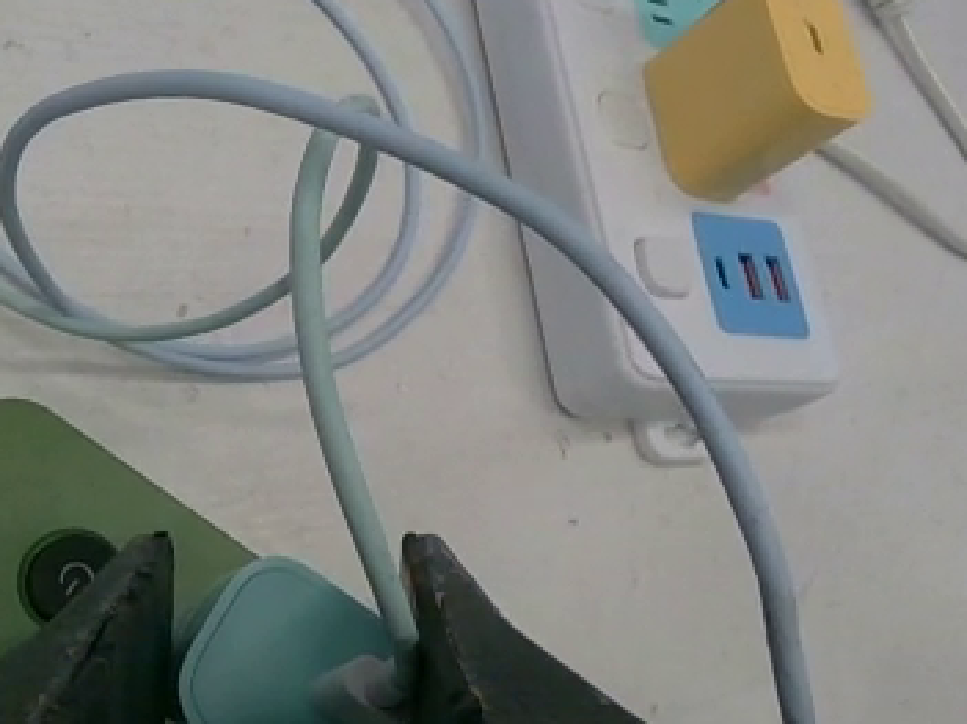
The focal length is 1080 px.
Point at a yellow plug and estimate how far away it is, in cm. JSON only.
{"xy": [761, 81], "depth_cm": 24.7}
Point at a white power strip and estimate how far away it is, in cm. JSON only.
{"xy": [571, 12], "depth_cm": 27.7}
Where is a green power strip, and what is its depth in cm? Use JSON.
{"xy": [15, 513], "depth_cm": 17.4}
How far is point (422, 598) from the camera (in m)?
0.126
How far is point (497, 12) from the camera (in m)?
0.291
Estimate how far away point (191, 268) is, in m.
0.235
